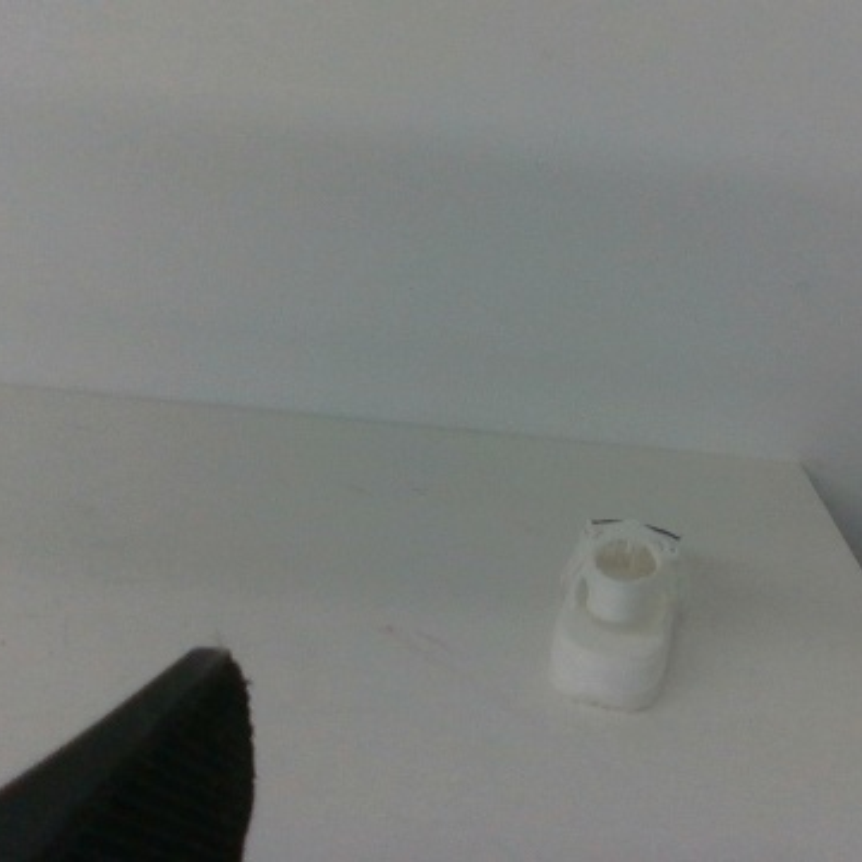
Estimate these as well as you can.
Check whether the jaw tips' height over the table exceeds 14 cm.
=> Yes.
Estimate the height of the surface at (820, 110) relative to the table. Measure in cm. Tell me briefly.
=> Its height is 20.7 cm.
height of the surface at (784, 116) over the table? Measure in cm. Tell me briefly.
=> It's 20.1 cm up.
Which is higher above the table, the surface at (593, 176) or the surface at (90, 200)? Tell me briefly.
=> The surface at (593, 176) is higher.
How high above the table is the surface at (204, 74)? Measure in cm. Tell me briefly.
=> Its height is 18.3 cm.
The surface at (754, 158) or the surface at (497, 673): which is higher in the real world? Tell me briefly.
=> The surface at (754, 158) is higher.
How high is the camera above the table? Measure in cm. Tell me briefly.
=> It's 26.2 cm up.
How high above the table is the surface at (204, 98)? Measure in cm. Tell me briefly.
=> It's 17.1 cm up.
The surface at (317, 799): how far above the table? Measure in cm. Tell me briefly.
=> Its height is 0.0 cm.
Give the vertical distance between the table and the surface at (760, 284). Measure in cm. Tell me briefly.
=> It's 10.8 cm up.
